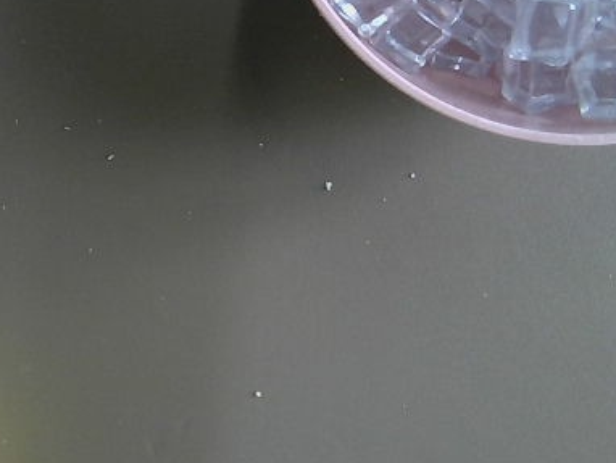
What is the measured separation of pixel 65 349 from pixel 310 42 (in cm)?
17.9

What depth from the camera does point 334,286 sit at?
340 millimetres

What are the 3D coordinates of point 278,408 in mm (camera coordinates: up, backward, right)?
(-81, -348, -14)

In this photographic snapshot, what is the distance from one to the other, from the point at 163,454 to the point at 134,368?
42mm

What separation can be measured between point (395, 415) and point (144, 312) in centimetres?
12.3

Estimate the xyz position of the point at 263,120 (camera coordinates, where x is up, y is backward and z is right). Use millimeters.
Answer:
(50, -329, -20)

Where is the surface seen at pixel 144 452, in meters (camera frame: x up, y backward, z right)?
(-0.102, -0.350, -0.076)

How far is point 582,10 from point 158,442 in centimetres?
25.5

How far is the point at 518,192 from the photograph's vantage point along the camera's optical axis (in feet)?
1.100

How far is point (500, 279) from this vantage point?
1.117 feet

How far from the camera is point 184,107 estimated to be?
328mm

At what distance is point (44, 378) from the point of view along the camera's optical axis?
345mm

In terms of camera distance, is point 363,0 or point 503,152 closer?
point 363,0

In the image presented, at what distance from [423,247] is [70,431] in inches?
7.21

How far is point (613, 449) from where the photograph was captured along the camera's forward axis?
13.83 inches

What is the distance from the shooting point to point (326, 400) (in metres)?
0.348

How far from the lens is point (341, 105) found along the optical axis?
0.329m

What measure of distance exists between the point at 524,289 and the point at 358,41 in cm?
16.0

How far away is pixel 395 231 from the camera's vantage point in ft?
1.106

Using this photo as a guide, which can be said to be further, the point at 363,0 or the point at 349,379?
the point at 349,379
